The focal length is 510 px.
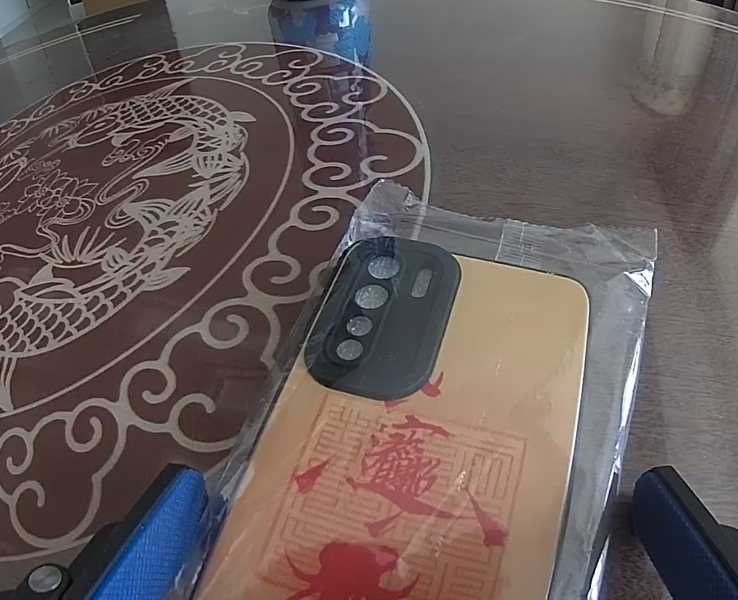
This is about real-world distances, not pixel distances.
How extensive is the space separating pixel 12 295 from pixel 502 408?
0.642 ft

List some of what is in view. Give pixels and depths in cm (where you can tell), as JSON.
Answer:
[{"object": "glossy table", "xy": [736, 88], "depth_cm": 23.7}, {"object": "clear sleeve", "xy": [408, 499]}]

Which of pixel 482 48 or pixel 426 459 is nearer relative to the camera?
pixel 426 459

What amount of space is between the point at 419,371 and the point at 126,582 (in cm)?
8.1

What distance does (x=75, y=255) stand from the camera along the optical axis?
0.608ft

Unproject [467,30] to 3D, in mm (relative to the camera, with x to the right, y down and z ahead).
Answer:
(59, -173, 286)

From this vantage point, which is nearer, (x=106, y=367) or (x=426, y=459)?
(x=426, y=459)

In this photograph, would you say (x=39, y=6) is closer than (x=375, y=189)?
No

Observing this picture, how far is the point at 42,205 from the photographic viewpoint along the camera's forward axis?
0.215 m

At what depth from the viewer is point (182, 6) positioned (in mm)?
407

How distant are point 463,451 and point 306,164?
5.43 inches

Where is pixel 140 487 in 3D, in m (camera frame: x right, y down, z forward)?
(-0.063, 0.050, 0.121)

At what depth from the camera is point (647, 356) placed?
0.130m

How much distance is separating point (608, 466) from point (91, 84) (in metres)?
0.390

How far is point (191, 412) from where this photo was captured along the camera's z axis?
5.29 inches

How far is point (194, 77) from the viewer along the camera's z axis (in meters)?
0.278

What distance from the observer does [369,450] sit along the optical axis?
10.9cm

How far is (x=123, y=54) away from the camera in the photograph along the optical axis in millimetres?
340
